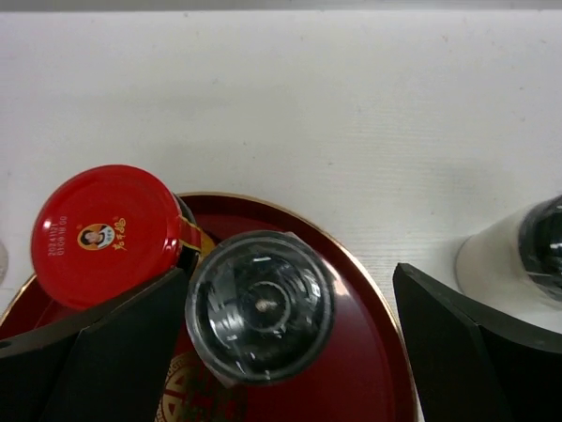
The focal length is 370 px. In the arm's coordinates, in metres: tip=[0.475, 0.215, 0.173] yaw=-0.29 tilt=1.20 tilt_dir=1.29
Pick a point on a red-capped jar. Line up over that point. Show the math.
Red-capped jar: at (111, 228)
Where the gripper would land: (290, 276)
Gap right in the image ≈ -0.076 m
Gap up in the image ≈ 0.021 m
Image right, in the arm's axes = (cos(yaw), sin(yaw)) = (cos(-0.29), sin(-0.29)) = (0.958, -0.286)
Image up, in the arm's axes = (-sin(yaw), cos(yaw)) = (0.286, 0.958)
Move = gap right × image right + gap up × image up = -0.076 × (0.958, -0.286) + 0.021 × (0.286, 0.958) = (-0.067, 0.042) m
Target = tip + move = (0.475, 0.215) + (-0.067, 0.042) = (0.408, 0.257) m
Length of the move = √((-0.067)² + 0.042²) = 0.079 m
Lined up already (within 0.02 m)? 0.079 ≥ 0.02, so no
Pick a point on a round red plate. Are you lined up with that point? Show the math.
Round red plate: at (351, 401)
Where the gripper would land: (290, 276)
Gap right in the image ≈ 0.033 m
Gap up in the image ≈ -0.064 m
Image right, in the arm's axes = (cos(yaw), sin(yaw)) = (cos(-0.29), sin(-0.29)) = (0.958, -0.286)
Image up, in the arm's axes = (-sin(yaw), cos(yaw)) = (0.286, 0.958)
Move = gap right × image right + gap up × image up = 0.033 × (0.958, -0.286) + (-0.064) × (0.286, 0.958) = (0.013, -0.071) m
Target = tip + move = (0.475, 0.215) + (0.013, -0.071) = (0.488, 0.144) m
Length of the move = √(0.013² + (-0.071)²) = 0.072 m
Lined up (within 0.02 m)? 0.072 ≥ 0.02, so no
